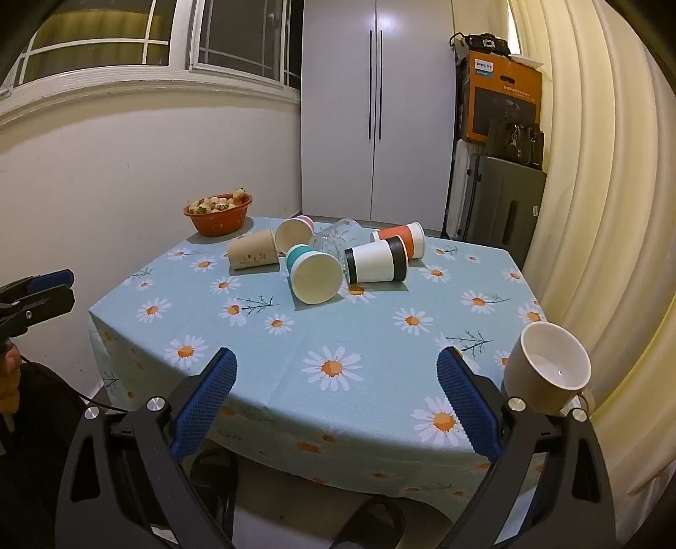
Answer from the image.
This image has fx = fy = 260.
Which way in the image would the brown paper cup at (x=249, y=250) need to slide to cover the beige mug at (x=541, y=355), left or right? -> right
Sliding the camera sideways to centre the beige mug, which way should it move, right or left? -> right
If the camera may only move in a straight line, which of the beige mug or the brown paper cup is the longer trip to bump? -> the brown paper cup
